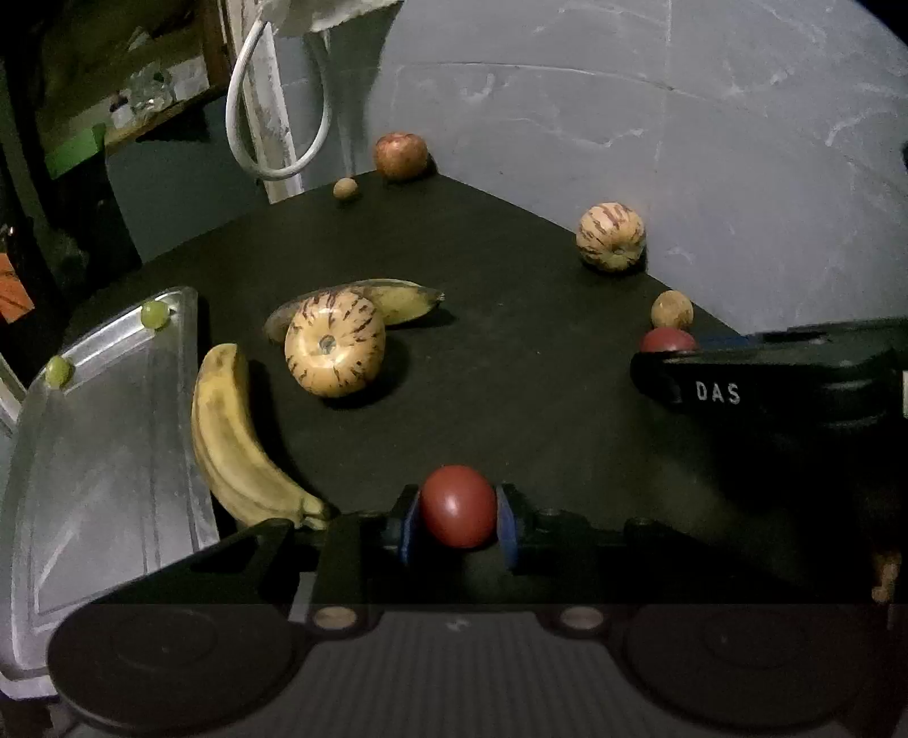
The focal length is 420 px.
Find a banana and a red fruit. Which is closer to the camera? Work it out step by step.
Banana: at (402, 301), depth: about 24.4 cm
Red fruit: at (458, 506), depth: about 14.7 cm
Depths: 14.7 < 24.4
Closer to the camera: red fruit
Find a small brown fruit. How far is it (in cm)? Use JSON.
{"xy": [673, 311], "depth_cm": 22.8}
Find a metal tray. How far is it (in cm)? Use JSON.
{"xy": [105, 500], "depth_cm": 17.9}
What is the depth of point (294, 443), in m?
0.205
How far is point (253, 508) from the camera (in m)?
0.152
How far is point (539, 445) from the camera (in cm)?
19.7
